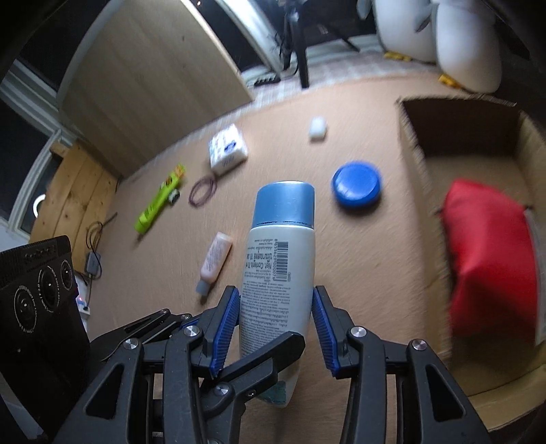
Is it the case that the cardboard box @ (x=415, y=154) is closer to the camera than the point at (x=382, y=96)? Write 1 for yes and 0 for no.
1
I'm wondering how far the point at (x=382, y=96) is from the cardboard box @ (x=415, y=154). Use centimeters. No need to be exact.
Roughly 19 cm in a straight line.
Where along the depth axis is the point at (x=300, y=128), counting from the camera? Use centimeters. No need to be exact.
27 cm or so.
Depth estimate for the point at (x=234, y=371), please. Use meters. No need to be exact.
About 0.07 m.
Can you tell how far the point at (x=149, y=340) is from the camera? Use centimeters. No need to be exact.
It's 10 cm away.
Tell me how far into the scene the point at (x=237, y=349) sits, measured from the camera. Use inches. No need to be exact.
About 8 in.
